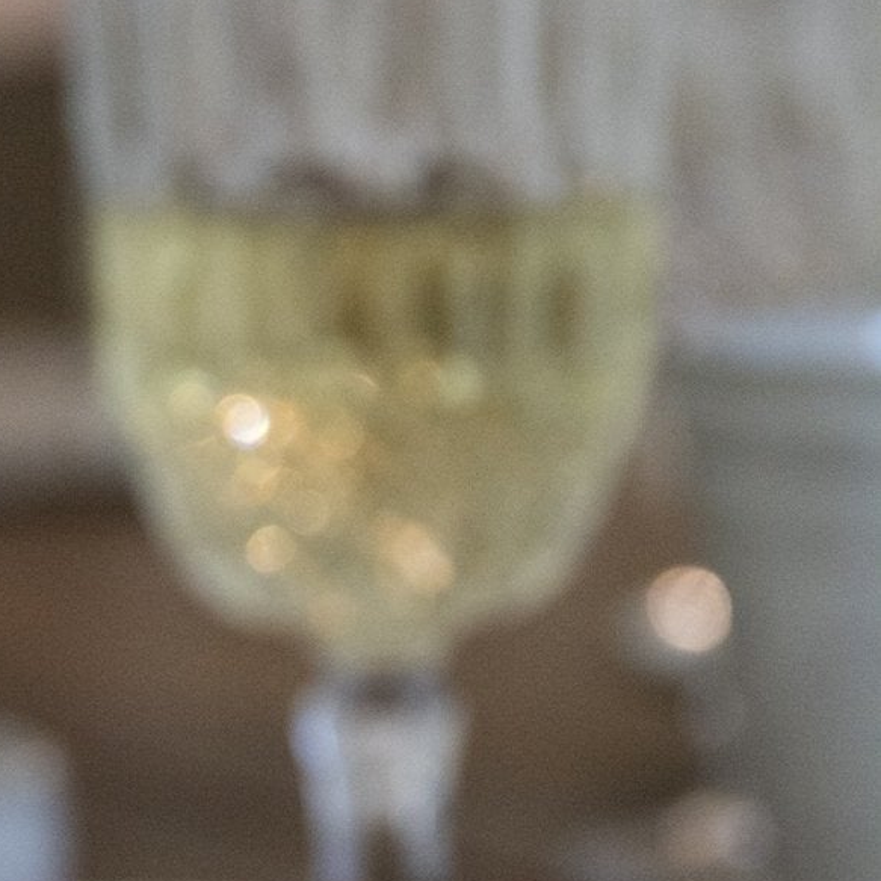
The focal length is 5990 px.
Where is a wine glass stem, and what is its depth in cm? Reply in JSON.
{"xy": [380, 775], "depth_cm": 82.3}
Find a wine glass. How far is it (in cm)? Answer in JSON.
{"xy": [380, 266], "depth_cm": 82.6}
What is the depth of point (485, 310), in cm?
82.6
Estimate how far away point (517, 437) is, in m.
0.827
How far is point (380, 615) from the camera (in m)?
0.842
